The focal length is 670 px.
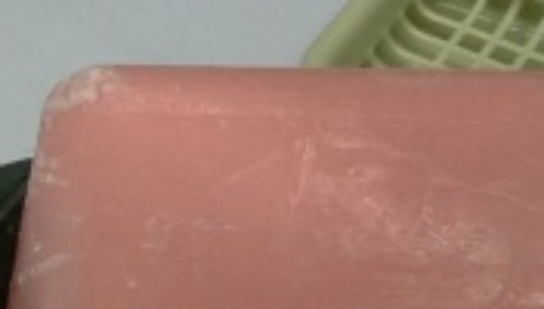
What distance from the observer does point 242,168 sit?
0.249 feet

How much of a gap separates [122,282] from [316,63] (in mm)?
118

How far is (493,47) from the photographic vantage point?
0.642ft

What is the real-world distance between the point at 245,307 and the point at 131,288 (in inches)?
0.47

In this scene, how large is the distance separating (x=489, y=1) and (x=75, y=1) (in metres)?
0.15

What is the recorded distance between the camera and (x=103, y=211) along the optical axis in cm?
7.4

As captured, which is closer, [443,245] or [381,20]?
[443,245]

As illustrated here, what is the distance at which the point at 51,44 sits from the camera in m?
0.24

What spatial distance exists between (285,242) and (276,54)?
16.1cm

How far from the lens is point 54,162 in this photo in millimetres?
78

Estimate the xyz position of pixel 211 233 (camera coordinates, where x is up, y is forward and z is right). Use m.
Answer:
(-0.009, 0.072, -0.006)

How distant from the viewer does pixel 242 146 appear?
0.08 meters

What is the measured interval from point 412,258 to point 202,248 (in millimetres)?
22

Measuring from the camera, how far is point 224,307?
6.8 centimetres

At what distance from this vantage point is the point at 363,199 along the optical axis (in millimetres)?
74

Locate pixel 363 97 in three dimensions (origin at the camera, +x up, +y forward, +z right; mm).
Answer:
(7, 81, 11)

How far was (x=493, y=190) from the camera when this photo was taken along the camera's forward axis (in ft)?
0.24

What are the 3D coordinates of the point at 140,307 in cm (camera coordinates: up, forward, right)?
(-1.6, 6.8, -1.3)

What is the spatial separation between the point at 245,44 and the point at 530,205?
167 mm

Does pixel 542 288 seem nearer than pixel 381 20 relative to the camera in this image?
Yes
